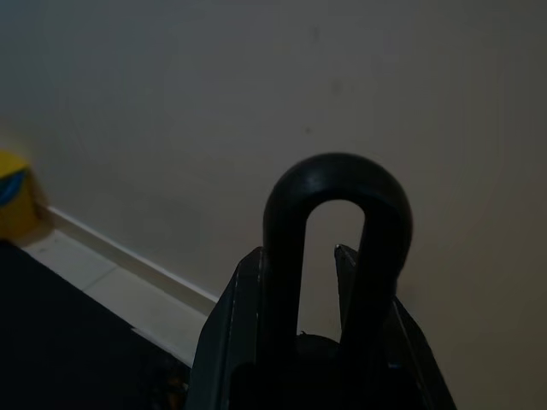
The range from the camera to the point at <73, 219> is 1187mm.
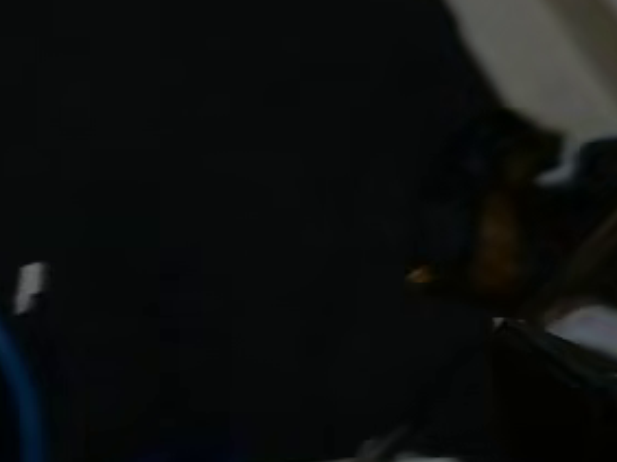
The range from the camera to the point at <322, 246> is 958mm.
